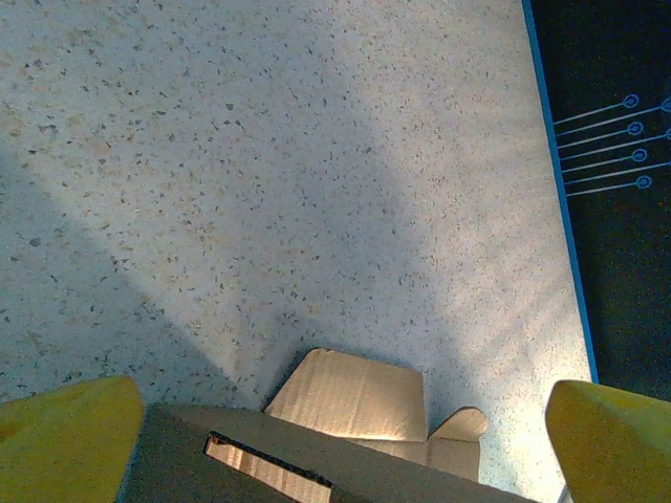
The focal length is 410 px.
Say whether the spot at (60, 102) sits closer to the lens than the spot at (16, 413) does. Reply YES or NO. Answer: NO
Say whether the spot at (150, 299) sits closer to the lens than the spot at (596, 122) does. Reply YES or NO. Answer: YES
Say whether the spot at (450, 92) sits closer to the lens than the spot at (242, 257) does. Reply YES or NO. Answer: NO
Report the point-to-point distance between the spot at (60, 102) and the spot at (242, 257). I need it in cm. No need to be exact. Answer: 10 cm
How far is the spot at (163, 181) from me, looking through this camera, in cm? No need to be exact. Answer: 18 cm
Quick check: how far is the spot at (163, 181) from the spot at (150, 299), in cm? No need to be exact. Answer: 5 cm
